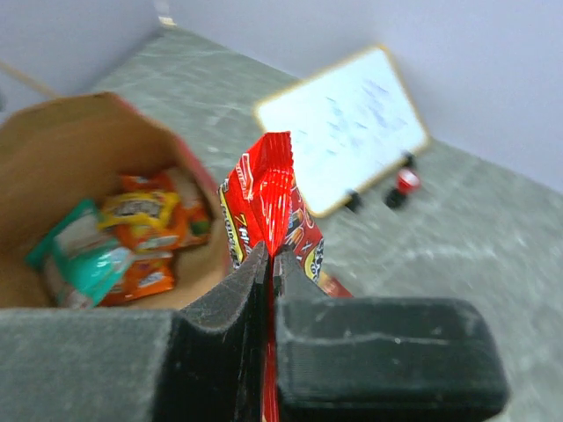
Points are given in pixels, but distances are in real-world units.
* **the point at (x=281, y=264) to the point at (x=436, y=68) dist:** 62.3 centimetres
* **the point at (x=494, y=197) camera distance:** 65.3 centimetres
* **the point at (x=133, y=242) distance to camera:** 49.4 centimetres
* **camera depth of the point at (x=281, y=264):** 11.4 centimetres
* **camera-to-point at (x=533, y=376) distance:** 49.9 centimetres
